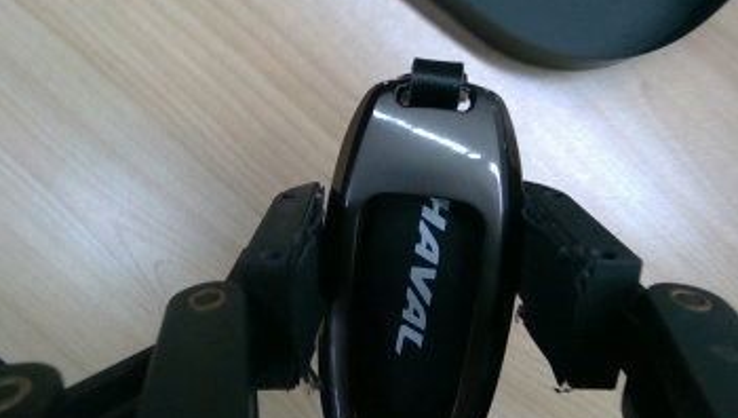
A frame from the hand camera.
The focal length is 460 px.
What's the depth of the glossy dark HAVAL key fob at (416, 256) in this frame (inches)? 3 inches
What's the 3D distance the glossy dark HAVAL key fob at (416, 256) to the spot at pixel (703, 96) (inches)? 9 inches
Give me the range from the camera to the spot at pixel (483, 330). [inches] 3 inches
